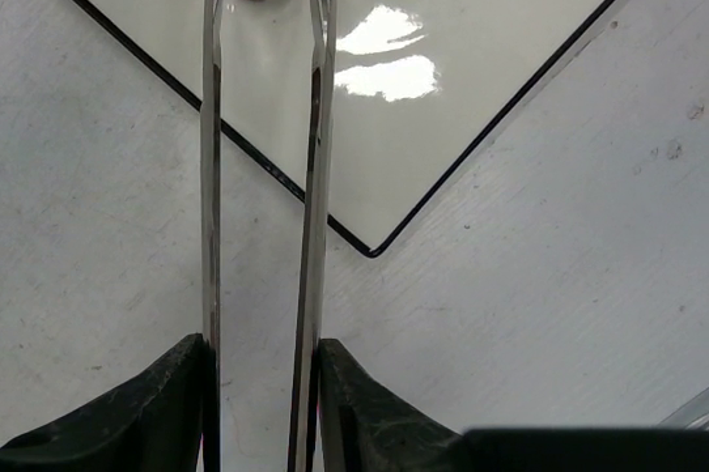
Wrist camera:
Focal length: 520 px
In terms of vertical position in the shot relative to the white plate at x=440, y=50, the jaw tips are further down.
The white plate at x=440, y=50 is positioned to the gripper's right.
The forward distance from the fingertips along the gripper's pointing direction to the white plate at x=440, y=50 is 3.9 inches.
